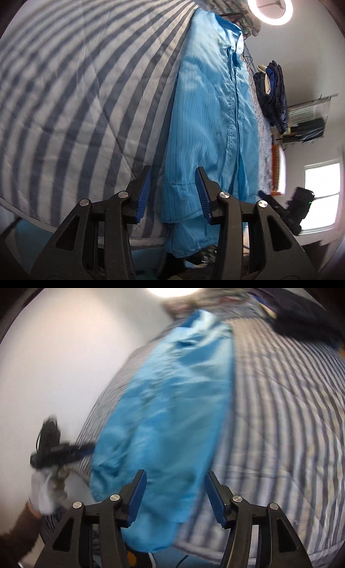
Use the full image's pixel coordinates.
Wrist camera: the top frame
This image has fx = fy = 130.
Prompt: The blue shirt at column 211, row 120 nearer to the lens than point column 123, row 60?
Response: No

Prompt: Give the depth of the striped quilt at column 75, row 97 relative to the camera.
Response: Approximately 9.1 centimetres

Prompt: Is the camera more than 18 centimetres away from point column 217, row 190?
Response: No

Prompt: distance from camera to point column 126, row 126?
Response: Approximately 12.2 centimetres

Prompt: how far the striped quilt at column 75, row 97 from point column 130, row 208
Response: Approximately 10.1 centimetres

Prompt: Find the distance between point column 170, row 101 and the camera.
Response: Approximately 16.3 centimetres

